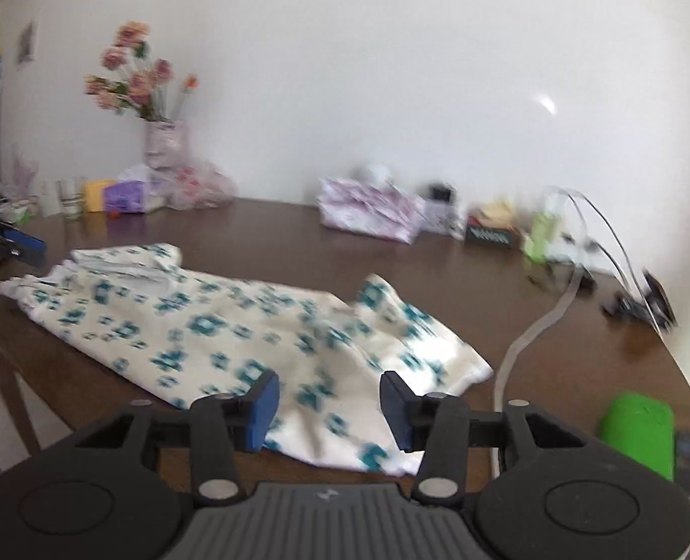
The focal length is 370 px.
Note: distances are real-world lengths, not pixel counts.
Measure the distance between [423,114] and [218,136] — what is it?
2.051 feet

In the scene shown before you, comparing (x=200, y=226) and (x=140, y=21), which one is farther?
(x=140, y=21)

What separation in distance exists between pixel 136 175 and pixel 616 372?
3.507ft

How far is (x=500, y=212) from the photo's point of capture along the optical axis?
2.435ft

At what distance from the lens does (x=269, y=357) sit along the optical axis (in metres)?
0.316

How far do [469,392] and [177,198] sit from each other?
2.832 ft

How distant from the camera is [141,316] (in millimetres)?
347

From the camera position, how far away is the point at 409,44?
74.0cm

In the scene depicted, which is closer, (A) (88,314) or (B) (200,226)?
(A) (88,314)

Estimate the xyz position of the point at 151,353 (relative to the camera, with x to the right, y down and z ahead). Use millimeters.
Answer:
(-175, 66, 303)

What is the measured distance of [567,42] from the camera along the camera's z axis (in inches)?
22.79

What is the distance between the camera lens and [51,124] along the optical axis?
1505mm

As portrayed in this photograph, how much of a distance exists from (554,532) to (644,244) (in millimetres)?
899

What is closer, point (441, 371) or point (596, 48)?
point (441, 371)

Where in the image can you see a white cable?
[531, 331]

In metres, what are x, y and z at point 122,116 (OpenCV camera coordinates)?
(-0.896, -0.673, 1.223)

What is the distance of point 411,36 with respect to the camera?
0.731 meters

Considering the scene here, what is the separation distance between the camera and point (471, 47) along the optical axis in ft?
2.241
